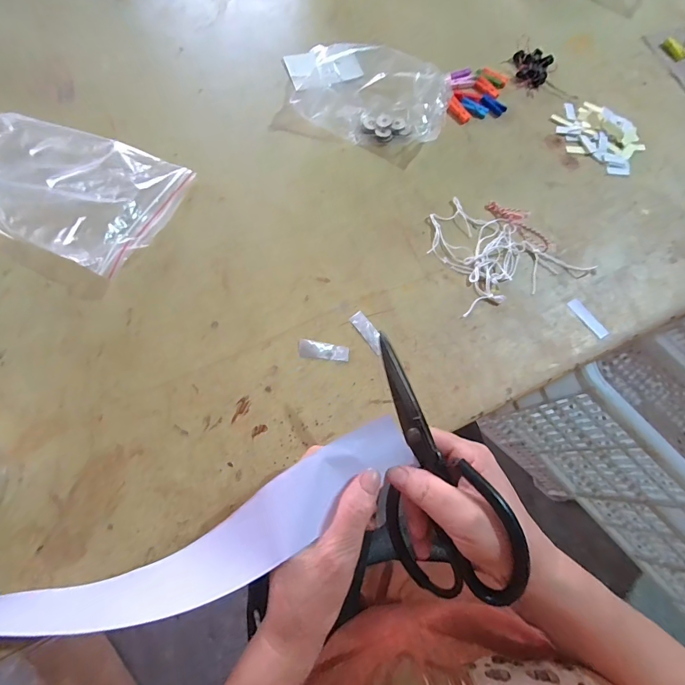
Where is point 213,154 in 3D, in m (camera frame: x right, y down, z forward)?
(-0.146, -0.213, 0.432)

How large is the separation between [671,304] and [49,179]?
657 millimetres

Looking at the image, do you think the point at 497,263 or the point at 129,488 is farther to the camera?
the point at 497,263

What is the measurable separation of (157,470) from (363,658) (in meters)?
0.216

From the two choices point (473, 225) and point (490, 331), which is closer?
point (490, 331)

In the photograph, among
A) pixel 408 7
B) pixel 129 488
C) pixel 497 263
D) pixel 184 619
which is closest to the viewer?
pixel 129 488

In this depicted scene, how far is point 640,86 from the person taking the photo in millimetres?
494

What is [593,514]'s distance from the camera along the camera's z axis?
2.290ft

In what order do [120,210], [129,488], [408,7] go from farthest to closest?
1. [408,7]
2. [120,210]
3. [129,488]

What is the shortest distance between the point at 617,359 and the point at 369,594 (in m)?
0.751

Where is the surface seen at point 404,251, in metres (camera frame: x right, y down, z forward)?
(0.066, -0.097, 0.406)

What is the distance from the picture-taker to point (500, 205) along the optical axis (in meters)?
0.426

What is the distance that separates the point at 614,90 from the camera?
49.0 centimetres

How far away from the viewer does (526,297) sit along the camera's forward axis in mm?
395

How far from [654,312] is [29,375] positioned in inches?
24.20

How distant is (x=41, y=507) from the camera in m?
0.310

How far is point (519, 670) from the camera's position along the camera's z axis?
0.849ft

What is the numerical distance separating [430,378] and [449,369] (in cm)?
2.2

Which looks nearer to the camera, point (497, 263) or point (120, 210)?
point (120, 210)

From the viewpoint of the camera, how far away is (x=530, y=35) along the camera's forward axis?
520 mm

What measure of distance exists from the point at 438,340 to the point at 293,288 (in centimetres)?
15.2

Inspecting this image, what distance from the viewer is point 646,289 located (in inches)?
16.13

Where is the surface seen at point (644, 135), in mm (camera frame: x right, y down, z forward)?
(376, -257, 473)
